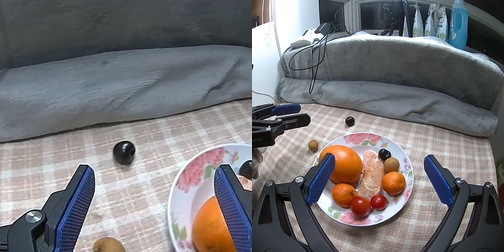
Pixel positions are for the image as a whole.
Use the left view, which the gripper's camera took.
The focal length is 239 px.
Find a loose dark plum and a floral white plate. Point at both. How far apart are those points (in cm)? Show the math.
Loose dark plum: pixel (123, 152), depth ≈ 24.9 cm
Floral white plate: pixel (186, 233), depth ≈ 18.0 cm
Difference across the image ≈ 8.4 cm
Depth difference = 24.9 − 18.0 = 6.9 cm
Distance = √(difference across the image² + depth difference²) = √(8.4² + 6.9²) = 10.9 cm
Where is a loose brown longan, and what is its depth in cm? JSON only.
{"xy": [109, 251], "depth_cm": 16.1}
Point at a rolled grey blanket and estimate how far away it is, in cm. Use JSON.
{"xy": [81, 90], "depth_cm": 26.0}
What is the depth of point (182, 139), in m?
0.300
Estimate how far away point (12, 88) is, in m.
0.227
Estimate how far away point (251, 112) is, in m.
0.367
